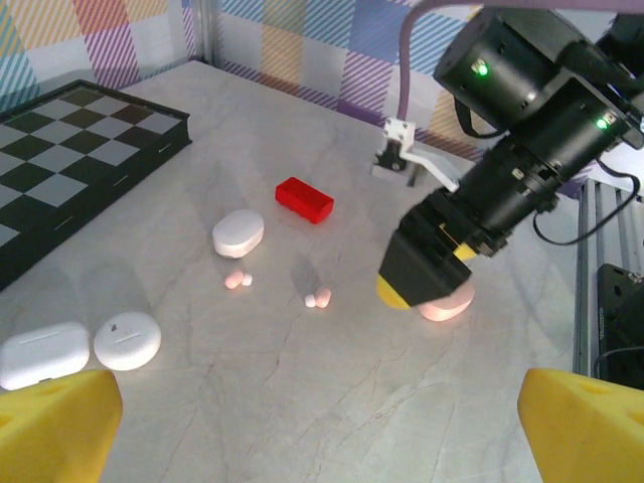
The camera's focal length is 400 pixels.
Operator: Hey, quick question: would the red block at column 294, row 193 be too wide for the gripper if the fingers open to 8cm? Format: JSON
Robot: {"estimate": false}
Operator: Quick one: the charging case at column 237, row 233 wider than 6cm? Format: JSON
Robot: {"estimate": false}
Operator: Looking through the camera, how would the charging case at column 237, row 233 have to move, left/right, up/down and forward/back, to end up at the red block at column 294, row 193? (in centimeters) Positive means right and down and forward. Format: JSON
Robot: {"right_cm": 5.3, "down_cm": -4.8, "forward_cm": 6.1}
